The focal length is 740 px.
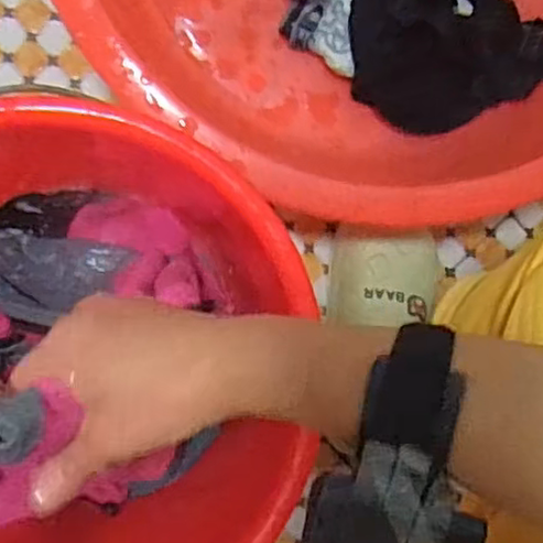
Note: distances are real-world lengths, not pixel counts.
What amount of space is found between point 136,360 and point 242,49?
18.61 inches

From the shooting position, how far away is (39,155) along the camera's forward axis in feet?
2.004

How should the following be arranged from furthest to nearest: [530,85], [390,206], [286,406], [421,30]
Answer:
[530,85]
[421,30]
[390,206]
[286,406]

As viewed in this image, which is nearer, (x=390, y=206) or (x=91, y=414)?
(x=91, y=414)

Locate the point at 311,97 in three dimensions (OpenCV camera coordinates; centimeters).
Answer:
(3.8, -17.0, 71.6)

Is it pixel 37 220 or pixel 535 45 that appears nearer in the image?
pixel 37 220

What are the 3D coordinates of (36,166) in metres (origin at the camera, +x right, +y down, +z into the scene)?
(-0.195, -0.087, 0.609)

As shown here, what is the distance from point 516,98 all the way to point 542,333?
0.437m

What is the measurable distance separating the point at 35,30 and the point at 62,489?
0.498m

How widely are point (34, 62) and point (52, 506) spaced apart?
486mm

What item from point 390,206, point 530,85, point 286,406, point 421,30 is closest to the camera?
point 286,406

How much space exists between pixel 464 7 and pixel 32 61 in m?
0.401

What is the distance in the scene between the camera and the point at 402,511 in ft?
0.984

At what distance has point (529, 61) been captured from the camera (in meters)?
0.727

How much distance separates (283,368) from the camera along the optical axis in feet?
0.997

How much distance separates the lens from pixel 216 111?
0.680m

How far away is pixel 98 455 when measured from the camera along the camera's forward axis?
1.049 ft

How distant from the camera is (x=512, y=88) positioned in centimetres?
73.4

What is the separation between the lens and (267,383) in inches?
11.97

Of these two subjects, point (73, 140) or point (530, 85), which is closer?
point (73, 140)

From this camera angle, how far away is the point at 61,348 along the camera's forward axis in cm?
32.0

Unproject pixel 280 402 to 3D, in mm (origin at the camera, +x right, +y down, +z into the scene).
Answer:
(3, 53, 303)

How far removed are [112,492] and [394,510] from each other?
0.328 m
